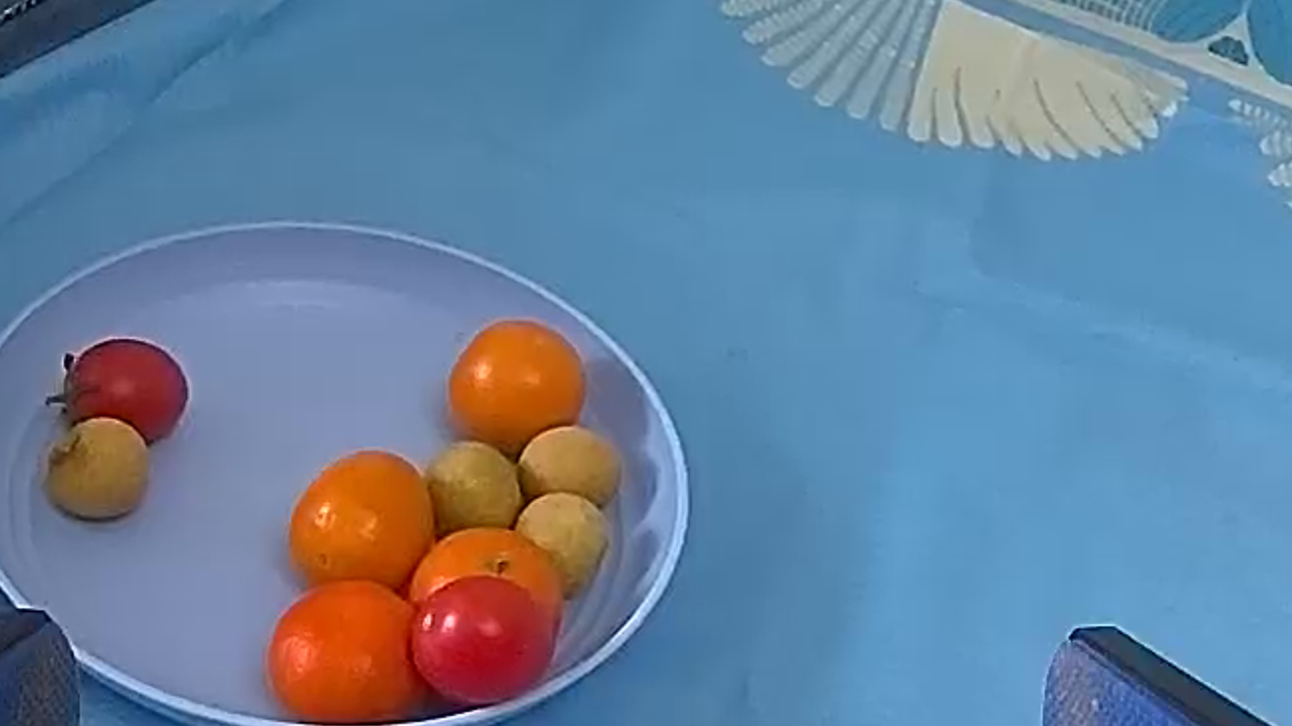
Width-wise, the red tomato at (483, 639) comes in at 31mm.
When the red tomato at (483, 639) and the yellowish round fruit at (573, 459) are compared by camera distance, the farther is the yellowish round fruit.
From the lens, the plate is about 448mm away.
